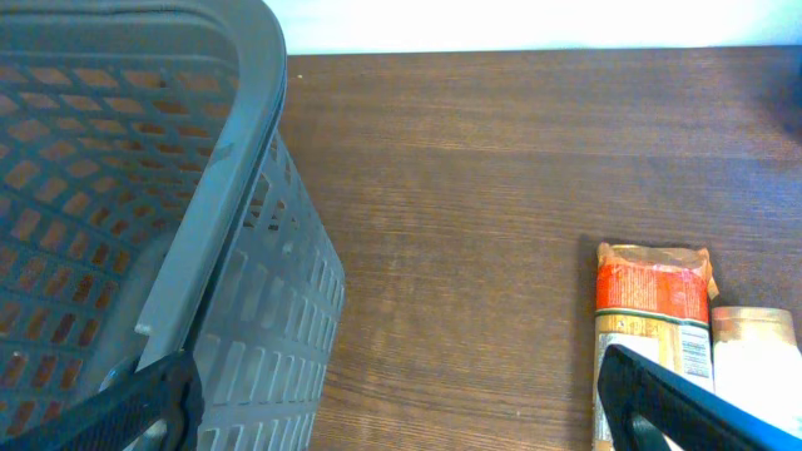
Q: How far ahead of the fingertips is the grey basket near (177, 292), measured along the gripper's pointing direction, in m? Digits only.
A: 0.030
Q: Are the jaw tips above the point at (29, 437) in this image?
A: yes
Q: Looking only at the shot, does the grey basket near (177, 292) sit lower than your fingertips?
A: no
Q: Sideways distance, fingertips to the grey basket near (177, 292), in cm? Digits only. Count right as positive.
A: -6.7
